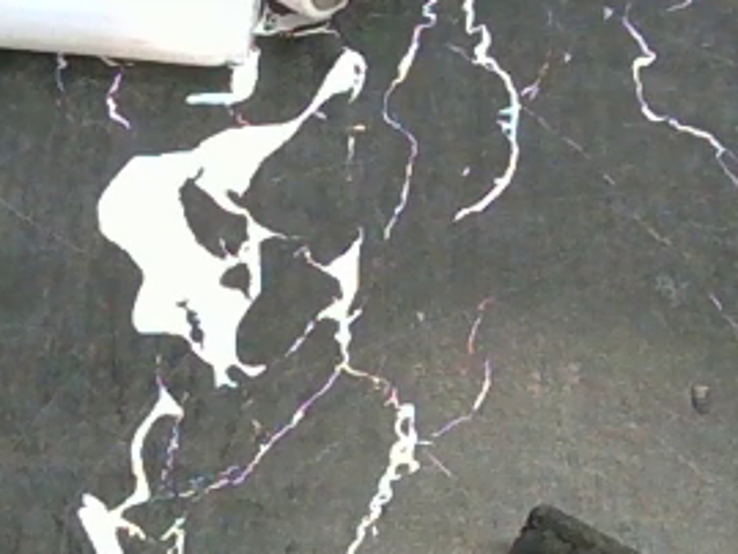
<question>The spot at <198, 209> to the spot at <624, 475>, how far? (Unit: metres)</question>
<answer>Approximately 0.071 m.</answer>
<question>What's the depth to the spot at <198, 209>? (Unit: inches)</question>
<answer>Approximately 7.0 in.</answer>
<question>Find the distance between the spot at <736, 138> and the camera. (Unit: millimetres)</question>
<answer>Approximately 188 mm.</answer>
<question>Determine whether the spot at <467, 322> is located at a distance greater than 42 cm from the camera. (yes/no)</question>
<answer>No.</answer>
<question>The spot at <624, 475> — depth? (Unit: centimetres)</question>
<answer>Approximately 16.3 cm.</answer>
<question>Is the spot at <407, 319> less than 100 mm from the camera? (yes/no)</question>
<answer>No.</answer>
